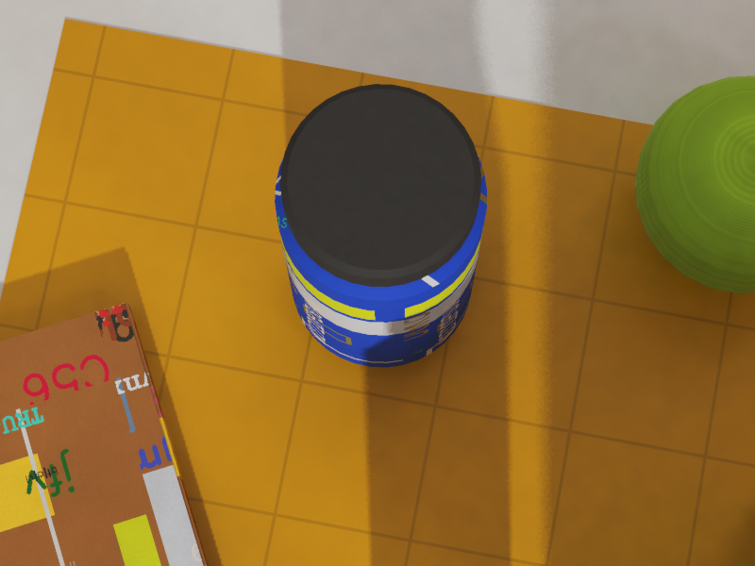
Out of the point at [409, 180] and the point at [28, 24], closest to the camera is the point at [409, 180].
The distance between the camera and the jar @ [380, 223] comes out to 601 mm.
The point at [738, 155] is at a depth of 679 mm.
Along the camera's viewing axis, the point at [686, 140] is 686 mm out.
The estimated distance from the point at [28, 24] to the jar @ [380, 223] is 209 mm.
distance from the point at [686, 140] to the point at [343, 69] is roughly 129 mm
The Euclidean distance from the point at [738, 155] to the point at [732, 274] measures 39 mm.
